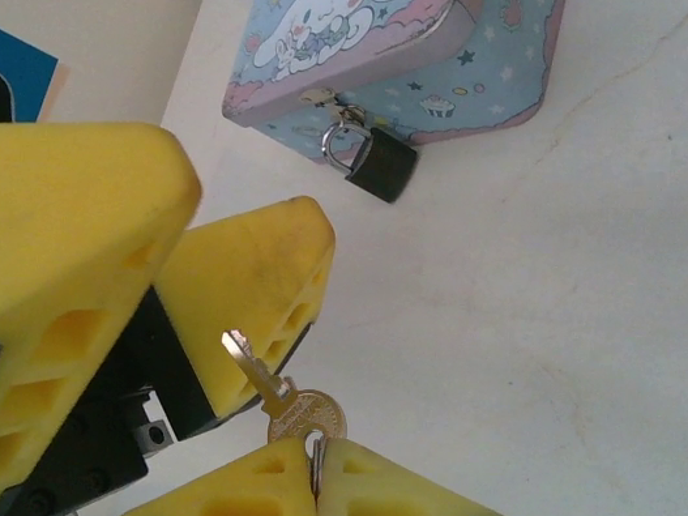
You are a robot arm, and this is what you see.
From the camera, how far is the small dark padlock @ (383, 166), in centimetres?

About 27.4 cm.

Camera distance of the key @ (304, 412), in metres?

The depth is 0.096 m.

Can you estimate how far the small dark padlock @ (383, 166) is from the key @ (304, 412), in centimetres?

Close to 20.3 cm.

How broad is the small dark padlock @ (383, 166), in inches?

My estimate is 1.2 in.

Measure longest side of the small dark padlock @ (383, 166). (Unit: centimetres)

It's about 5.2 cm long.

